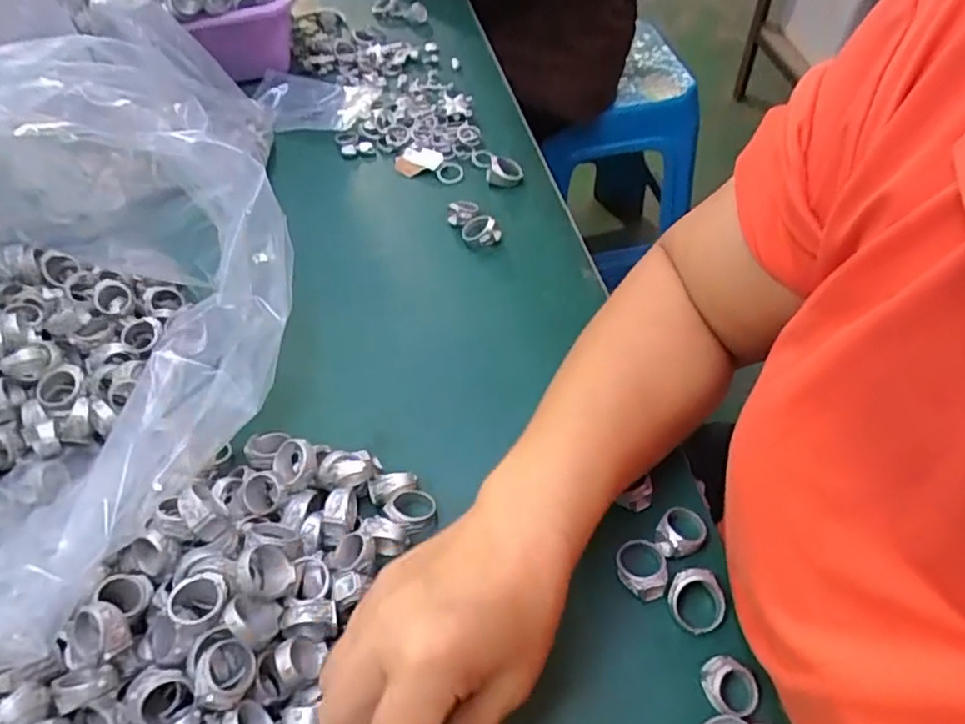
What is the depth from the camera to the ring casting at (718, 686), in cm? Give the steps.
Edges: (729, 656), (729, 714)
True size across the line of sight ≈ 2.7 cm
Size in pixels = 714 - 656 = 58 px
Focal length ≈ 650 px
Depth = focal length × true size / size in pixels = 650 × 2.7 / 58 = 30.3 cm
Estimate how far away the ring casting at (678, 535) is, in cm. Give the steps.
Edges: (655, 532), (707, 532)
True size across the line of sight ≈ 2.8 cm
Size in pixels = 707 - 655 = 52 px
Depth = focal length × true size / size in pixels = 650 × 2.8 / 52 = 35.0 cm
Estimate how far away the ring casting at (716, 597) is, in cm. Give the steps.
Edges: (696, 567), (696, 635)
True size across the line of sight ≈ 3.4 cm
Size in pixels = 635 - 567 = 68 px
Depth = focal length × true size / size in pixels = 650 × 3.4 / 68 = 32.5 cm
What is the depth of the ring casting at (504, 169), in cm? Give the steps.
Edges: (486, 174), (524, 174)
True size across the line of sight ≈ 3.2 cm
Size in pixels = 524 - 486 = 38 px
Depth = focal length × true size / size in pixels = 650 × 3.2 / 38 = 54.7 cm
